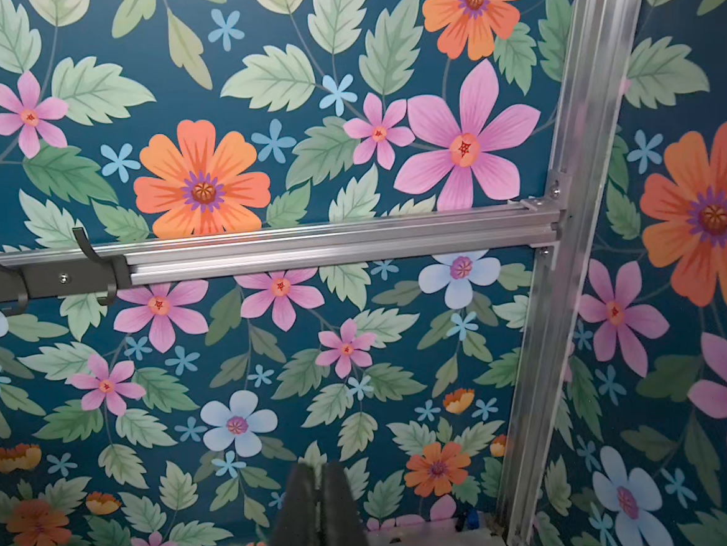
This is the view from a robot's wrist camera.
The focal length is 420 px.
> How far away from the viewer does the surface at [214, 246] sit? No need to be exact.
Approx. 36 cm
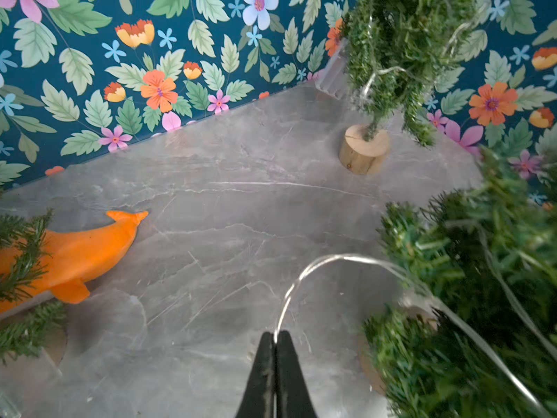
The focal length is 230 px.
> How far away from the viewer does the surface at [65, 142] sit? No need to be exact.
Approx. 47 cm
